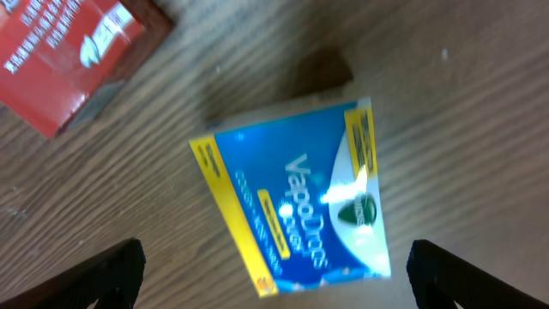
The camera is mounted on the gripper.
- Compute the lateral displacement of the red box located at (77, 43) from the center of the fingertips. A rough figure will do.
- 7 cm left
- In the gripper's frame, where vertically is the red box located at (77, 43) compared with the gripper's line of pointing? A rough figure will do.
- 7 cm up
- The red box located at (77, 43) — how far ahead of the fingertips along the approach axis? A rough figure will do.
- 4 cm
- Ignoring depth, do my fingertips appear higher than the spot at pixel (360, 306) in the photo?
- yes
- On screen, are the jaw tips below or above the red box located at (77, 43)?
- below
